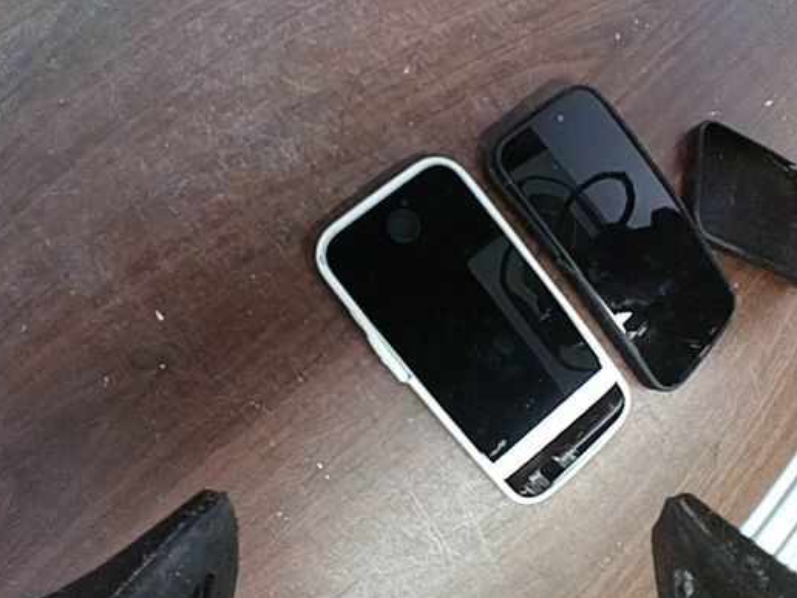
Relative to the camera, the black phone case at (742, 206) sits at a depth of 27.1 centimetres.
The planar move that aligns the end effector with the black phone case at (742, 206) is 17.3 centimetres to the right and 0.5 centimetres up.
The fingertips would come level with the white-rimmed phone at (456, 308) after a forward move of 12.7 centimetres.
